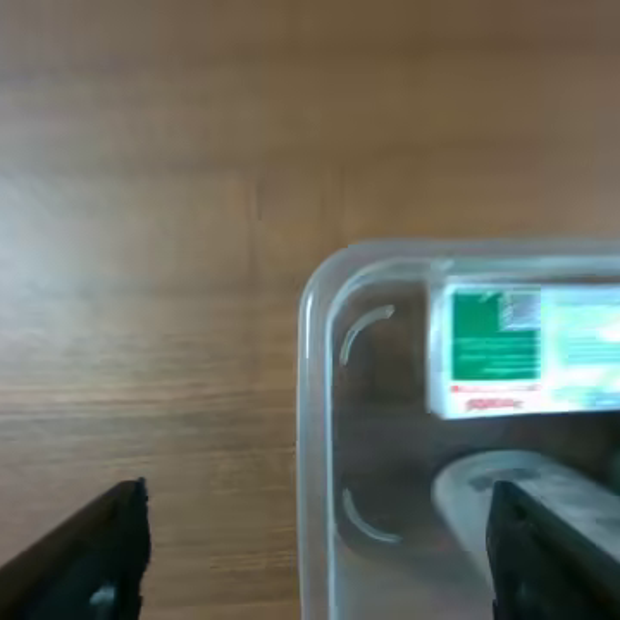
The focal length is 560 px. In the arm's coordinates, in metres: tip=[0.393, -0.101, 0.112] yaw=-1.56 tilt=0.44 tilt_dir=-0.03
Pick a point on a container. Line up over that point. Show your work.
Container: at (386, 565)
Going straight down, the gripper lands at: (312, 392)
Error right in the image ≈ 0.030 m
Error up in the image ≈ -0.070 m
Image right, in the arm's axes = (cos(yaw), sin(yaw)) = (cos(-1.56), sin(-1.56)) = (0.011, -1.000)
Image up, in the arm's axes = (-sin(yaw), cos(yaw)) = (1.000, 0.011)
Move = error right * image right + error up * image up = 0.030 * (0.011, -1.000) + (-0.070) * (1.000, 0.011) = (-0.070, -0.031) m
New position = tip + move = (0.393, -0.101) + (-0.070, -0.031) = (0.323, -0.132) m
Distance to move = sqrt((-0.070)^2 + (-0.031)^2) = 0.077 m
Lined up already (within 0.02 m)? 0.077 >= 0.02, so no
